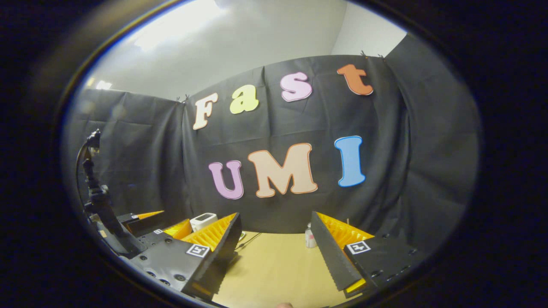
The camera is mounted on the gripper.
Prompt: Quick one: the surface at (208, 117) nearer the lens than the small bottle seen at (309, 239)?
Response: no

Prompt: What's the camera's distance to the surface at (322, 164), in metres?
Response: 0.691 metres

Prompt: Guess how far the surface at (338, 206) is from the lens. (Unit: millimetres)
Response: 664 millimetres

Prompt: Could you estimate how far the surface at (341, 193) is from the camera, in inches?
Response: 25.9 inches

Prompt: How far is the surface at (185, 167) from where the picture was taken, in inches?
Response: 40.7 inches

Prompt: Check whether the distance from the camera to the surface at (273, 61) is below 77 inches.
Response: yes

